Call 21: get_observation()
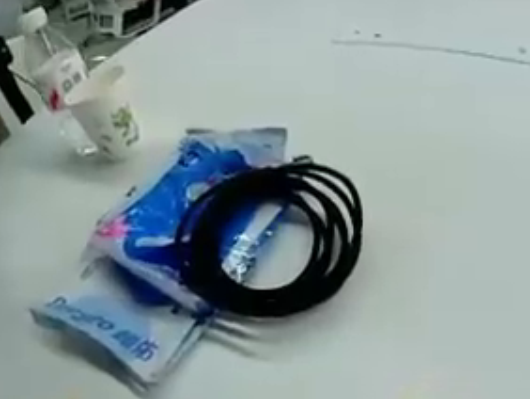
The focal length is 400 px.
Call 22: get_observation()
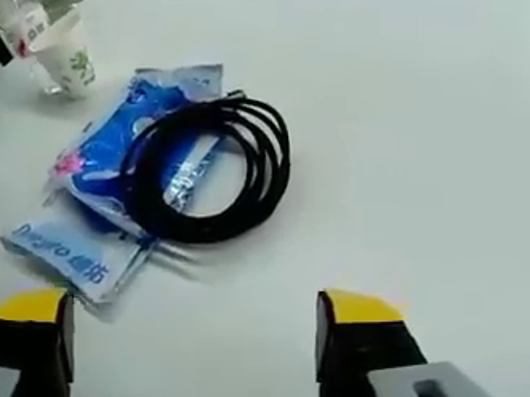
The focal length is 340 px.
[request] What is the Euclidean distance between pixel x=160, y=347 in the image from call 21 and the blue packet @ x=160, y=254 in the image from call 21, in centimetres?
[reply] 5.5
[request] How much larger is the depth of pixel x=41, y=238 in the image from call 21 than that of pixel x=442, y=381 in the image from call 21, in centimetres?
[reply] 15.7
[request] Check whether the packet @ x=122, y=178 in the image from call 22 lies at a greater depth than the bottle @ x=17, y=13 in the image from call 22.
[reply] nope
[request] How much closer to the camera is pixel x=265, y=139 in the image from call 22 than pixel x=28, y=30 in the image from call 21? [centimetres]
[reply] 10.0
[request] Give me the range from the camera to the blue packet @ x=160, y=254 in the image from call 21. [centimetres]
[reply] 23.1
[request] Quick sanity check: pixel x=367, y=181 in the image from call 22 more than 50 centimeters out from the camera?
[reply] nope
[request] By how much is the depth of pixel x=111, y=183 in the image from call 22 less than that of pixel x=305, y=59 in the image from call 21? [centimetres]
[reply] 26.7
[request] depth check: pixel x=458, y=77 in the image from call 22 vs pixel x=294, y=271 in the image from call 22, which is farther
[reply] pixel x=458, y=77 in the image from call 22
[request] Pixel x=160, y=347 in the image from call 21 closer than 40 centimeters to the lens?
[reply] yep
